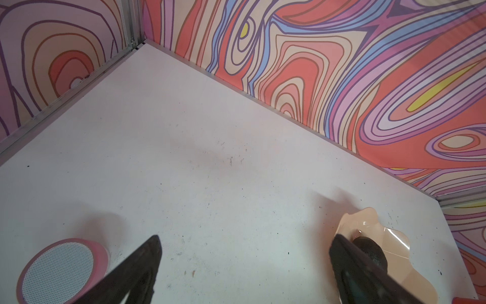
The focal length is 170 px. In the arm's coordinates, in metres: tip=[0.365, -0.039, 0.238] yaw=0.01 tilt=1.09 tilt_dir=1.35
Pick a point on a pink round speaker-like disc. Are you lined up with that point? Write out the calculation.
Pink round speaker-like disc: pixel (60, 269)
Where the gripper would land if lowered vertically: (186, 262)
Gap right in the image ≈ -0.134 m
Gap up in the image ≈ -0.007 m
Image right, in the arm's axes = (cos(yaw), sin(yaw)) = (cos(0.01), sin(0.01)) = (1.000, 0.010)
Image up, in the arm's axes = (-sin(yaw), cos(yaw)) = (-0.010, 1.000)
Move = gap right × image right + gap up × image up = -0.134 × (1.000, 0.010) + (-0.007) × (-0.010, 1.000) = (-0.134, -0.008) m
Goal = tip + move = (0.365, -0.039) + (-0.134, -0.008) = (0.231, -0.047) m
Distance to move = √((-0.134)² + (-0.008)²) = 0.134 m
Lined up (within 0.02 m)? 0.134 ≥ 0.02, so no
